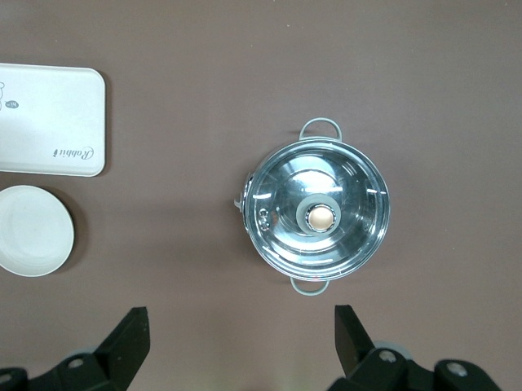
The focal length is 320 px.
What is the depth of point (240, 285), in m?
0.68
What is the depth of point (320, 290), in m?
0.56
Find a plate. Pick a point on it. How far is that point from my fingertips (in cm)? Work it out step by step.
Where the fingertips would meet: pixel (242, 311), depth ≈ 16.4 cm
Plate: pixel (33, 231), depth ≈ 67.8 cm
Ahead = object depth − fingertip depth = 67.8 − 16.4 = 51.4 cm
Right of the fingertips ≈ -48.6 cm
Down from the fingertips ≈ 1.6 cm
Straight-line distance = √(ahead² + right² + down²) = √(51.4² + (-48.6)² + 1.6²) = 70.8 cm
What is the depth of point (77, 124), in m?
0.65
